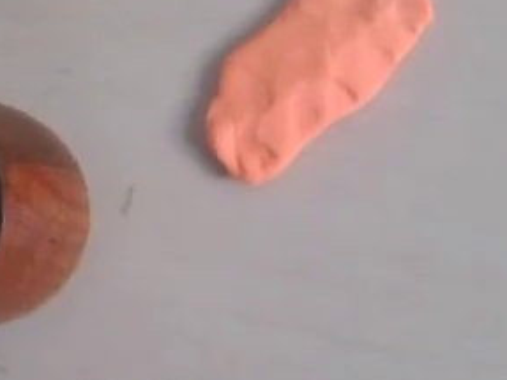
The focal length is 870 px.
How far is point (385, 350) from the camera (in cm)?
28.9
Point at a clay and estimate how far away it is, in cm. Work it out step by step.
Pixel: (334, 46)
Edges: (276, 15), (360, 107)
Size in the image = sqrt((360 - 276)^2 + (107 - 15)^2) = 125 px
Real size ≈ 4.2 cm
Depth = focal length * real size / size in the image = 870 * 4.2 / 125 = 29.2 cm
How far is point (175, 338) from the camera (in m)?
0.31
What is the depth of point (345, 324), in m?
0.29
